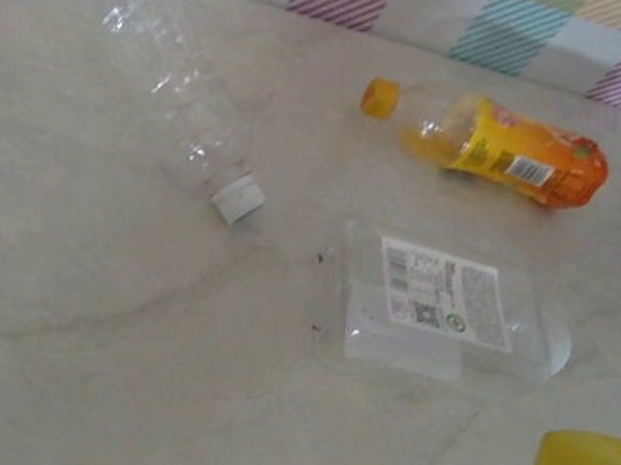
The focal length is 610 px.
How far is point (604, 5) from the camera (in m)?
0.56
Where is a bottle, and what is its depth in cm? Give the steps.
Location: (552, 165)
Edge pixels: (366, 94), (602, 183)
Size in pixels = sqrt((602 - 366)^2 + (183 - 94)^2) = 252 px
Actual size: about 20.4 cm
Depth = focal length * actual size / size in pixels = 610 * 20.4 / 252 = 49.4 cm
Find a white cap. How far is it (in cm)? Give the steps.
Location: (241, 196)
Edge pixels: (219, 210), (258, 186)
Size in pixels = sqrt((258 - 219)^2 + (210 - 186)^2) = 46 px
Actual size: about 3.0 cm
Depth = focal length * actual size / size in pixels = 610 * 3.0 / 46 = 39.8 cm
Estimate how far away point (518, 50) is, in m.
0.60
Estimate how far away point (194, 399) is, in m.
0.33
